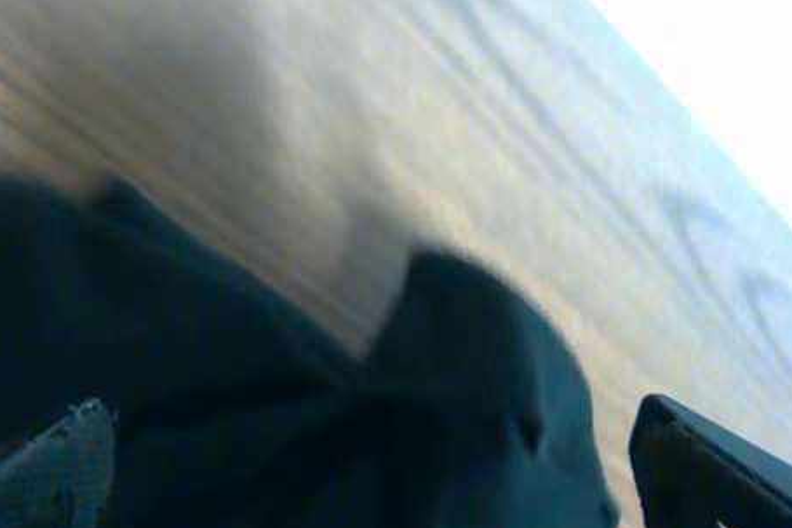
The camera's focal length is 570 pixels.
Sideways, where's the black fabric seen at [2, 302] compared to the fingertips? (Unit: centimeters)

8.9 centimeters left.

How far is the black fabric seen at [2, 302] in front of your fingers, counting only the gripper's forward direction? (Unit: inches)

1.9 inches.

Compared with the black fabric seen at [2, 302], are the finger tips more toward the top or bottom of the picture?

Bottom.

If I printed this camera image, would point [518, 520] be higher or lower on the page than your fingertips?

Lower.

